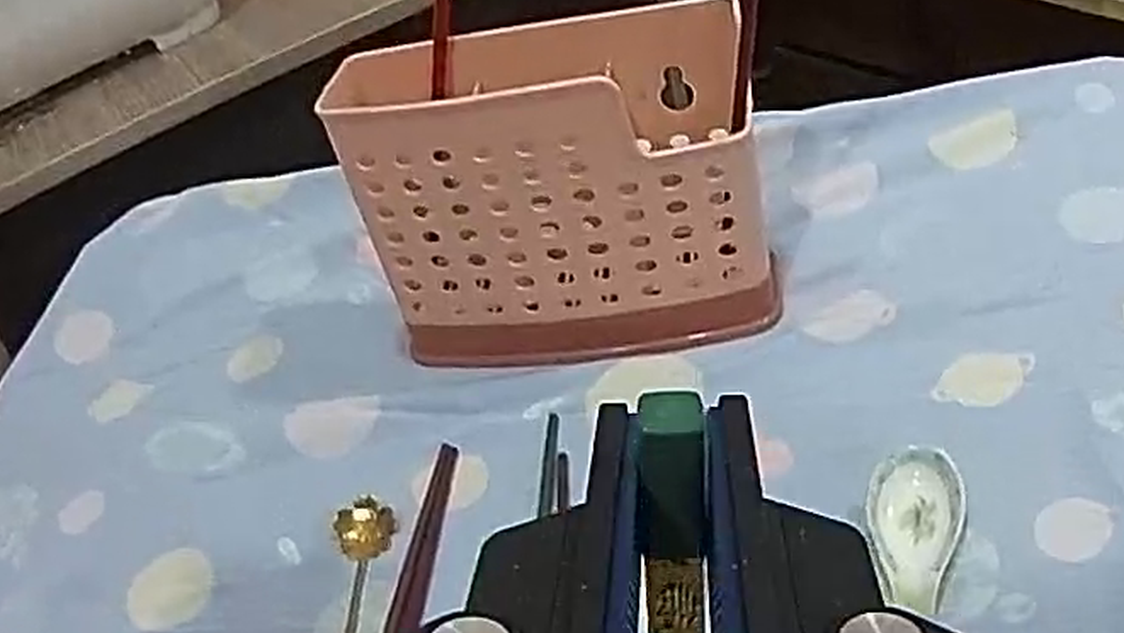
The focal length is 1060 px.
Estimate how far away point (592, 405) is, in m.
0.468
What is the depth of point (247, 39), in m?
0.842
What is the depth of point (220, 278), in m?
0.600
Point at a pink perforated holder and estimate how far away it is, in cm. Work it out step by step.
Pixel: (570, 206)
Opposite edges: (365, 221), (755, 162)
Apparent span = sqrt((755 - 365)**2 + (221 - 162)**2) = 394 px
True span ~ 18.1 cm
Distance from the camera = focal length * true span / apparent span = 1060 * 18.1 / 394 = 48.7 cm
